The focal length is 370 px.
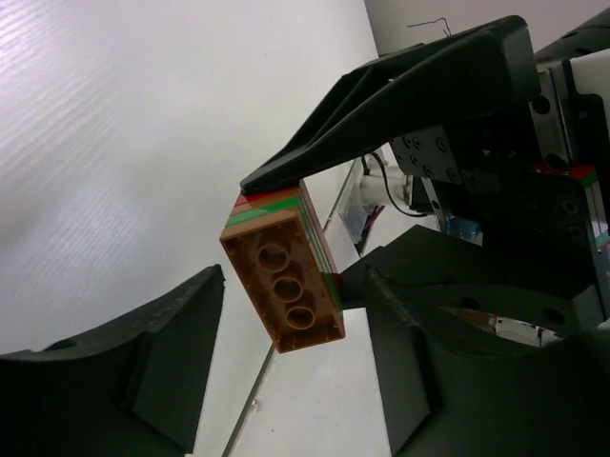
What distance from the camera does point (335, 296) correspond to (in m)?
0.17

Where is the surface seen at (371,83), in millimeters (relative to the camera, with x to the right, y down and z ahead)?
(28, -64, 164)

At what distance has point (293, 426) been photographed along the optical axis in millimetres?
476

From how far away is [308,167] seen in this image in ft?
0.51

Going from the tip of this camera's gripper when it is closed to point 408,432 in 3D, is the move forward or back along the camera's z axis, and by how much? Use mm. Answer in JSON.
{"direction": "back", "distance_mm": 64}

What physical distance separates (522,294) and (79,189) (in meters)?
0.26

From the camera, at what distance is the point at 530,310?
0.466 feet

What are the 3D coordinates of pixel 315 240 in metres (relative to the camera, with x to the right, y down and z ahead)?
(0.003, 0.005, 0.159)

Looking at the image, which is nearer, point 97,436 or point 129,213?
point 97,436

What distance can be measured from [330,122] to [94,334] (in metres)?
0.12

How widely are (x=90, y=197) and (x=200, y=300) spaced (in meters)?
0.18

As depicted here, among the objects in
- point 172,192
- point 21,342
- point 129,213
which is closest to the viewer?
point 21,342

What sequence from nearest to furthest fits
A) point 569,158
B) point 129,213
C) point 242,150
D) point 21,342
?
point 569,158, point 21,342, point 129,213, point 242,150

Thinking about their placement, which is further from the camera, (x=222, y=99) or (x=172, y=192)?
(x=222, y=99)

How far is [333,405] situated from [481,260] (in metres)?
0.49

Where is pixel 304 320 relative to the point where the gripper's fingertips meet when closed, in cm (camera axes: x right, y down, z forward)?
(0.5, 2.1, 1.4)

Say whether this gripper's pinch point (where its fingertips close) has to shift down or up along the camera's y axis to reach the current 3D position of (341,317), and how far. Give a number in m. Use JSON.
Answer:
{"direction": "down", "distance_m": 0.021}

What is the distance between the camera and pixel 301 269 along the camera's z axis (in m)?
0.15

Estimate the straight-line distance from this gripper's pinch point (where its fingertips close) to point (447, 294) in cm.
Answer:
7.0

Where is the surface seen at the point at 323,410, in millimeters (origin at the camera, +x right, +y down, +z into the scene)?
(22, 268, 547)

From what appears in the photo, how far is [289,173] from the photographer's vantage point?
160 millimetres

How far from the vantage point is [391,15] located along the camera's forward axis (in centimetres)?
70.2

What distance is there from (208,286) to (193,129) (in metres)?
0.23

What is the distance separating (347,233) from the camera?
0.60 meters

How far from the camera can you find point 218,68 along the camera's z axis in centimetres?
34.9

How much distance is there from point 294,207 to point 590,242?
0.10m
